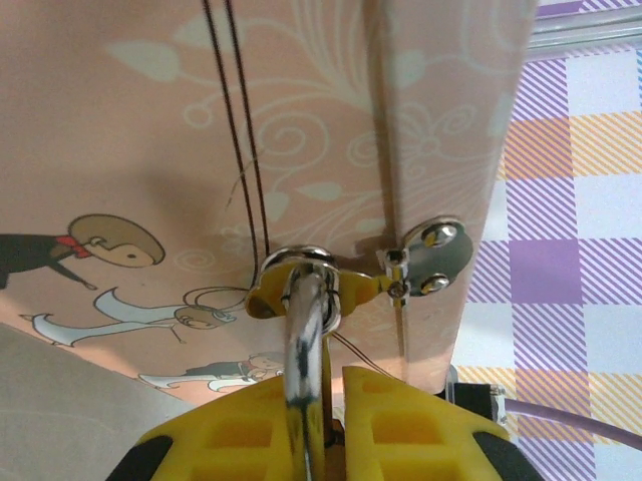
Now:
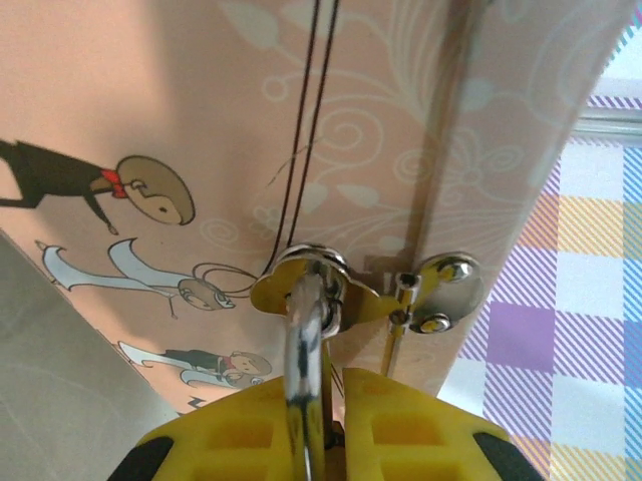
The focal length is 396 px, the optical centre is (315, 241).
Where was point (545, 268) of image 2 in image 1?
[562, 197]
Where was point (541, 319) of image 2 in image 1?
[563, 250]
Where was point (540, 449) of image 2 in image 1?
[577, 380]
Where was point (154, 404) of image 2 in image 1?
[153, 408]
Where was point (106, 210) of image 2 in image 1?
moved
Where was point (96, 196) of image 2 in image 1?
moved
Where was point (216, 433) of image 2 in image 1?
on the gripper
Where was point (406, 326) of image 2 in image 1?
moved
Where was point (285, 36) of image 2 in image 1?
moved
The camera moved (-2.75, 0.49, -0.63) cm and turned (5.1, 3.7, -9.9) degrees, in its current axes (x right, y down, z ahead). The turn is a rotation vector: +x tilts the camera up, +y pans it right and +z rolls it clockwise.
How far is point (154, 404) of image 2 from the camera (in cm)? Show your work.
Match in image 1: (153, 408)
Lens distortion: small
Corrected for the turn = (153, 408) rotated by (-5.1, -3.7, 9.9) degrees = (83, 422)
Disparity in x = 83 − 154 = -71 px
Pixels from centre = 83 − 315 = -232 px
Depth = (focal length × move right − pixels from centre × move ahead) / disparity = (396 × (-2.75) − (-232) × (-0.63)) / (-71) = (-1089 − 146.16) / (-71) = -1235.16 / (-71) = 17.4 cm
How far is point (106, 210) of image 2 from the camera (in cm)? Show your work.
Match in image 1: it moved, so can't triangulate
Depth by eye ≈ 6.5 cm
